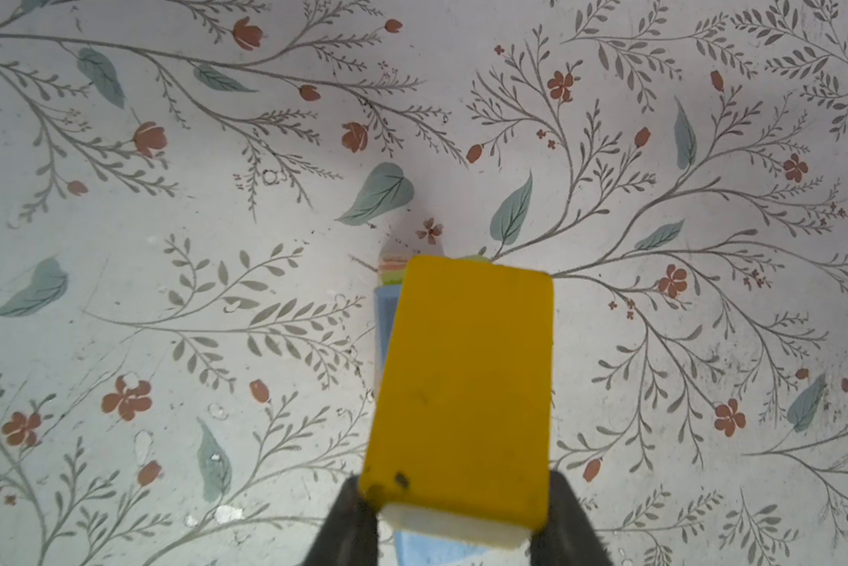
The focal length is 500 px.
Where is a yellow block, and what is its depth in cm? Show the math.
Pixel: (458, 451)
Endpoints: (381, 386), (549, 414)
Apparent size = √((549 - 381)² + (414 - 386)²) = 170 px
True size ≈ 2.9 cm
Distance from the camera = focal length × true size / apparent size = 500 × 2.9 / 170 = 8.5 cm
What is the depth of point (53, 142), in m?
0.19
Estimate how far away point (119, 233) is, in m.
0.19
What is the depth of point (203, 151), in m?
0.20
